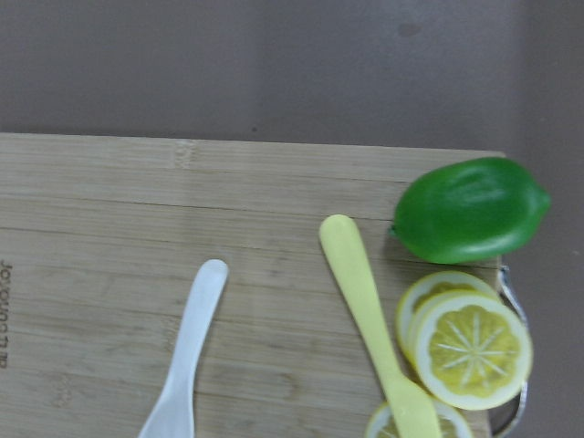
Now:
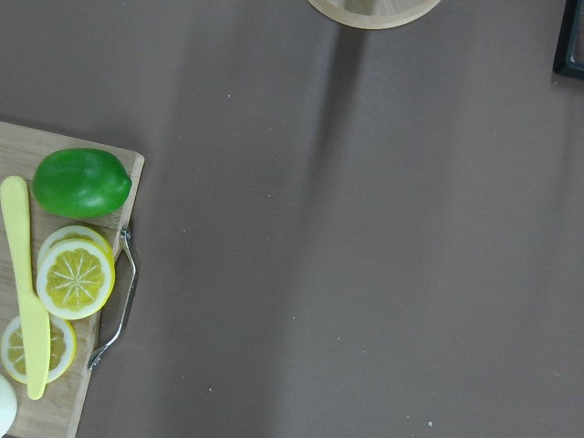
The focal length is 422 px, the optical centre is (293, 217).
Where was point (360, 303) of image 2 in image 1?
out of view
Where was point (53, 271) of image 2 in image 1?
[435, 343]
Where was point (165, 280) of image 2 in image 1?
[566, 329]
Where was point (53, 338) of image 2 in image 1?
[442, 434]
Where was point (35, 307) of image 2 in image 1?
[414, 397]
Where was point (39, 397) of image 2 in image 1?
out of view
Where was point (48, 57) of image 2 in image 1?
[330, 44]
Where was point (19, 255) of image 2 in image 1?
[371, 324]
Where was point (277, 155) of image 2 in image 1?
out of view
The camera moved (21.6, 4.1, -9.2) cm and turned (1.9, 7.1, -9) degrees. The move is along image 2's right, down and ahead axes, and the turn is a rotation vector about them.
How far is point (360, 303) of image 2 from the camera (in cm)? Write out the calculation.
In image 1: out of view, so can't triangulate
Depth ≈ 33.9 cm
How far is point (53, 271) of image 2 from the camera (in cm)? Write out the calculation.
In image 1: (435, 343)
Lens distortion: small
Corrected for the turn = (435, 343) rotated by (-1.9, -7.1, 9) degrees = (358, 371)
Disparity in x = 358 - 53 = 305 px
Pixels from centre = 358 - 293 = 65 px
Depth = (focal length · move right - pixels from centre · move ahead) / disparity = (422 · 21.6 - 65 · (-9.2)) / 305 = (9115.2 - (-598)) / 305 = 9713.2 / 305 = 31.8 cm
